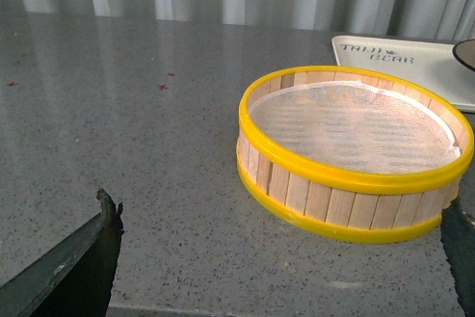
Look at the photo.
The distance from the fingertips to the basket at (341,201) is 8.1 inches.
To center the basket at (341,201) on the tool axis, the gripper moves 2.6 inches right and 4.7 inches down.
